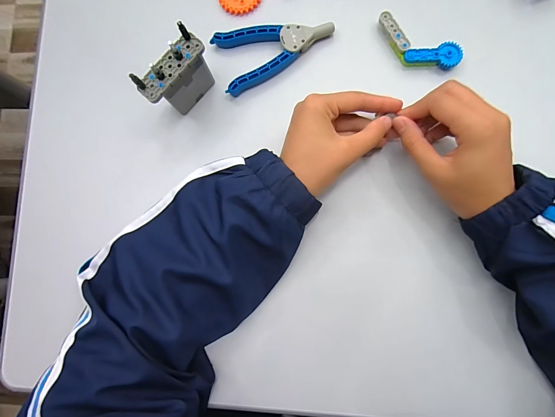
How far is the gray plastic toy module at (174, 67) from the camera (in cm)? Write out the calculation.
Opposite edges: (203, 43), (149, 101)
Real span across the view ≈ 8.0 cm
Span in the image = √((203 − 149)² + (101 − 43)²) = 79 px
Focal length ≈ 300 px
Depth = focal length × real span / span in the image = 300 × 8.0 / 79 = 30.4 cm
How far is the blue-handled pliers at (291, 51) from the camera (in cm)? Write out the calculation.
Opposite edges: (226, 92), (333, 23)
Real span across the view ≈ 14.0 cm
Span in the image = √((333 − 226)² + (92 − 23)²) = 127 px
Depth = focal length × real span / span in the image = 300 × 14.0 / 127 = 33.1 cm
